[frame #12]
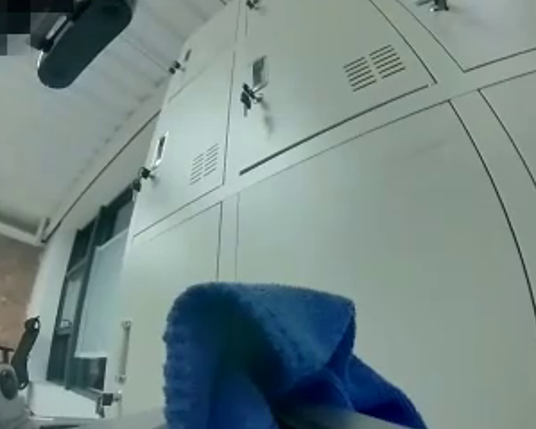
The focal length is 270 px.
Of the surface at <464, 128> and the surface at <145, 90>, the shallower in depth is the surface at <464, 128>.
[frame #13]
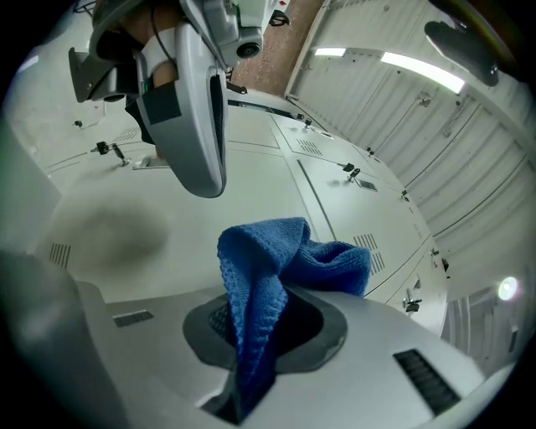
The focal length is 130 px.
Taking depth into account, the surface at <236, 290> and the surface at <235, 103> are 411.9 cm apart.
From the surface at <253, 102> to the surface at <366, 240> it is 427.4 cm.
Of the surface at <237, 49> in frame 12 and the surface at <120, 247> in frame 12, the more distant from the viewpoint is the surface at <120, 247> in frame 12.
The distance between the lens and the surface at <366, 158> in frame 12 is 26.8 cm.
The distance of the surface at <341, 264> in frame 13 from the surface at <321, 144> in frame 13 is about 40.5 cm.
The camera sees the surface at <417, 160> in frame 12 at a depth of 23.5 cm.
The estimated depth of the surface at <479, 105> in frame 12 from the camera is 21.8 cm.
